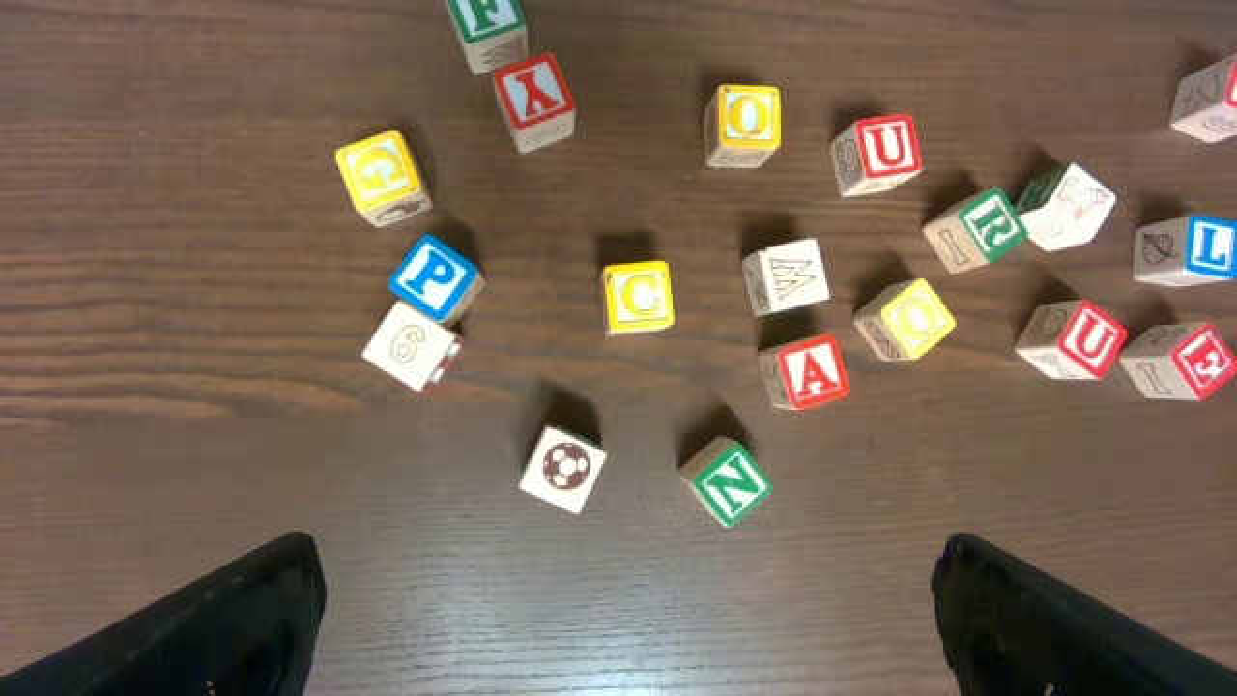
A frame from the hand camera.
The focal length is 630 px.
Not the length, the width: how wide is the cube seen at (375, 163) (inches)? 1.2
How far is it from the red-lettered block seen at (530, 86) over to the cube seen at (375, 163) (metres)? 0.077
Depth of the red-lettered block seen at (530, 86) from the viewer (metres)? 0.286
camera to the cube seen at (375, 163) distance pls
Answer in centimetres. 27.6
